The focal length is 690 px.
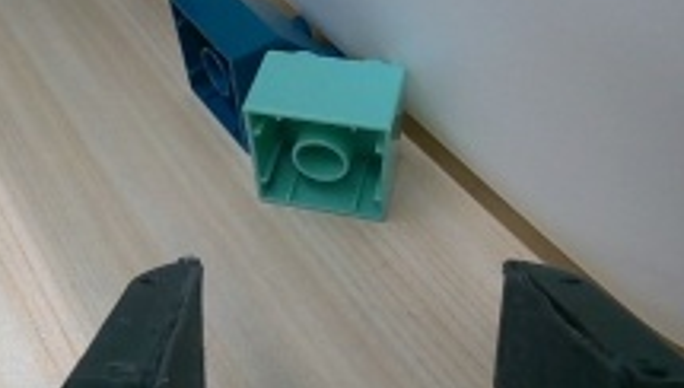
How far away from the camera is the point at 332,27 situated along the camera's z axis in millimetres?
182

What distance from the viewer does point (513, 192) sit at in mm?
152

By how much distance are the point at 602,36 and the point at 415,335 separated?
7.0 cm

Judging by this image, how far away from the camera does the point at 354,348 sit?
5.75 inches

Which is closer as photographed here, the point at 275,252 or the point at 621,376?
the point at 621,376

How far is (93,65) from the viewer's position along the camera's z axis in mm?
204

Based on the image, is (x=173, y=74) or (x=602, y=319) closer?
(x=602, y=319)

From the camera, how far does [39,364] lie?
0.144 meters

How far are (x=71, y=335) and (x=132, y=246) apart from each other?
2.6 cm

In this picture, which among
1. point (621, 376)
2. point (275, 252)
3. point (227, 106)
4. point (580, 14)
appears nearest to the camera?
point (621, 376)

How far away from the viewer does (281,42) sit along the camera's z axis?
16.2cm

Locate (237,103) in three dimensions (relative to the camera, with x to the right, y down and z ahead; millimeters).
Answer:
(-26, -22, 169)

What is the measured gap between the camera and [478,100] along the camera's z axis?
0.478ft

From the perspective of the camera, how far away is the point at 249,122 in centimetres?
14.9

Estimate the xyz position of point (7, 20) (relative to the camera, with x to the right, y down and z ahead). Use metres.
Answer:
(-0.106, -0.055, 0.219)

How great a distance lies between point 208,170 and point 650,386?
0.129 m

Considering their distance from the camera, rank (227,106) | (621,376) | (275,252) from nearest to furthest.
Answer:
(621,376), (275,252), (227,106)

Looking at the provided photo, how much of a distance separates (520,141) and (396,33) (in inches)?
1.51

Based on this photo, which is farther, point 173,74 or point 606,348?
point 173,74

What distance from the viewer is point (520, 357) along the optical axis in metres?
0.094

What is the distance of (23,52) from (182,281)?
150mm

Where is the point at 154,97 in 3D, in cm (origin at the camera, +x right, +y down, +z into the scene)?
(-5.3, -2.7, 19.5)

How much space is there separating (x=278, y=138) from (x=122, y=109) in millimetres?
55
